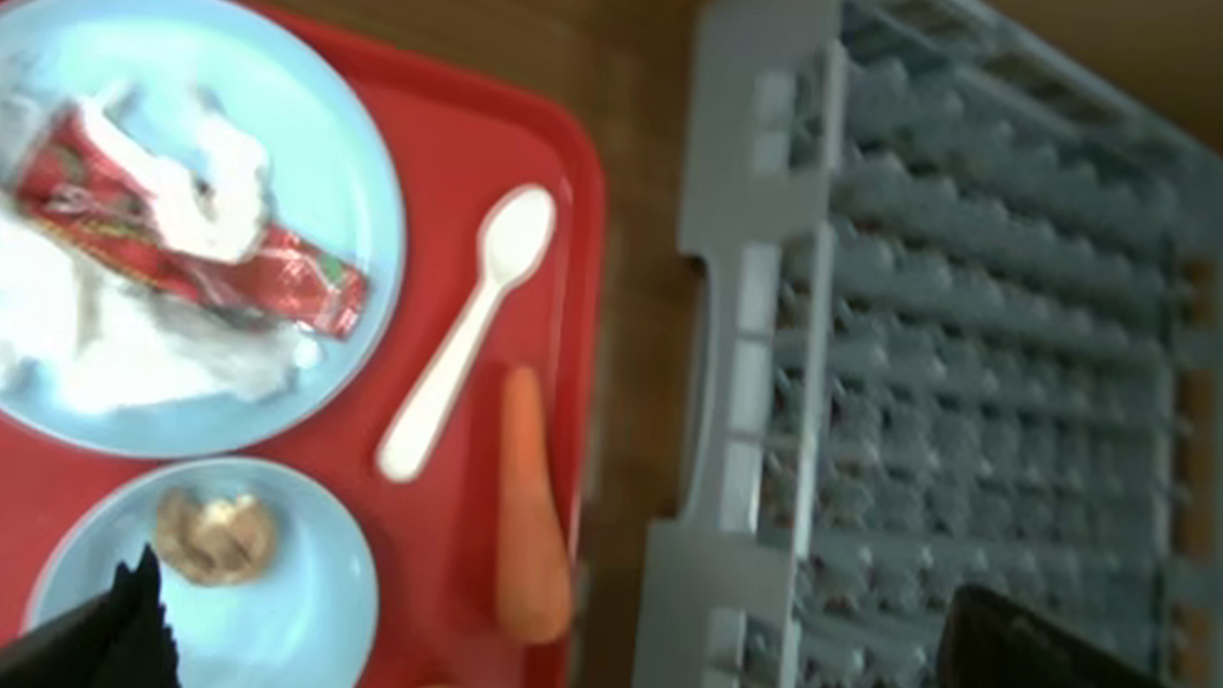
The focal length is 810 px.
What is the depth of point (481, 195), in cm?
40.8
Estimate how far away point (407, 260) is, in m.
0.386
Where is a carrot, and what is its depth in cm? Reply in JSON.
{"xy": [531, 567], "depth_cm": 38.0}
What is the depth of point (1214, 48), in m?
0.545
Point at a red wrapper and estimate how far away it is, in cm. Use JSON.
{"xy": [83, 198], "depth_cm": 29.7}
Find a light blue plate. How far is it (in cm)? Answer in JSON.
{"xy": [98, 31], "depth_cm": 31.5}
